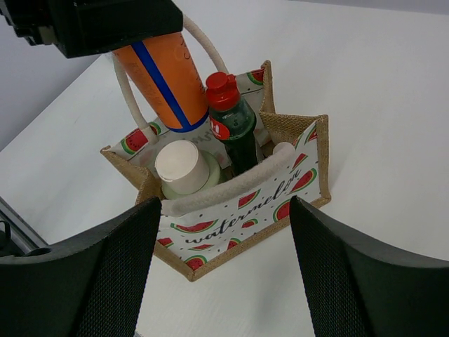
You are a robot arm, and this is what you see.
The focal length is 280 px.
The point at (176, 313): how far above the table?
about 0.0cm
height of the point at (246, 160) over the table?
about 10.2cm
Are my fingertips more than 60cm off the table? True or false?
false
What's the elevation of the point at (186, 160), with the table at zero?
about 14.5cm
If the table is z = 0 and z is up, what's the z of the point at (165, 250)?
about 8.6cm
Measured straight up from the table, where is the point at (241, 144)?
about 12.9cm
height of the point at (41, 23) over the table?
about 30.0cm
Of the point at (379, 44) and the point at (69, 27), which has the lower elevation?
the point at (379, 44)
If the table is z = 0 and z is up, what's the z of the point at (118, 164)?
about 13.5cm
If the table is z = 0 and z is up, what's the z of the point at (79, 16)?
about 29.4cm
